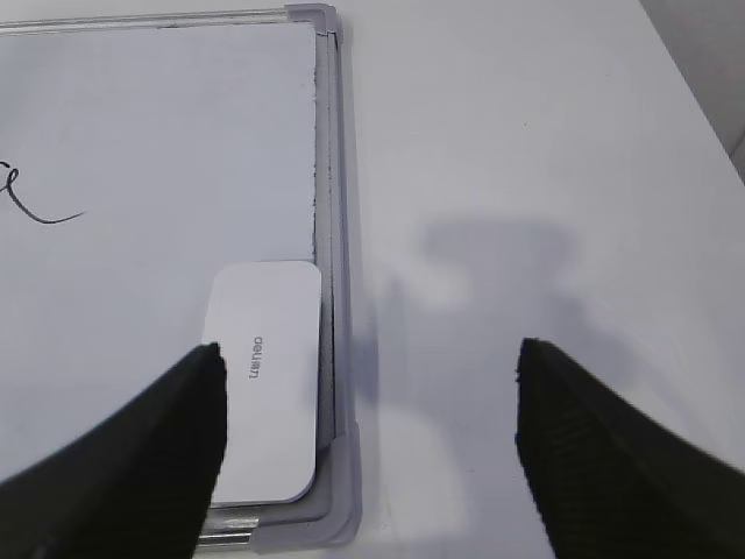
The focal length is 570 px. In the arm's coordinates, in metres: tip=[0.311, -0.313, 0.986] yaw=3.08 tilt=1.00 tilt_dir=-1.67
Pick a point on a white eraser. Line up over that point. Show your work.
White eraser: at (270, 373)
Going straight down, the gripper lands at: (339, 515)
Error right in the image ≈ -0.036 m
Error up in the image ≈ 0.062 m
Image right, in the arm's axes = (cos(yaw), sin(yaw)) = (cos(3.08), sin(3.08)) = (-0.998, 0.062)
Image up, in the arm's axes = (-sin(yaw), cos(yaw)) = (-0.062, -0.998)
Move = error right * image right + error up * image up = -0.036 * (-0.998, 0.062) + 0.062 * (-0.062, -0.998) = (0.032, -0.064) m
Target = tip + move = (0.311, -0.313) + (0.032, -0.064) = (0.343, -0.377) m
Length of the move = sqrt(0.032^2 + (-0.064)^2) = 0.072 m
Lined up before moving (within 0.02 m)? 0.072 >= 0.02, so no
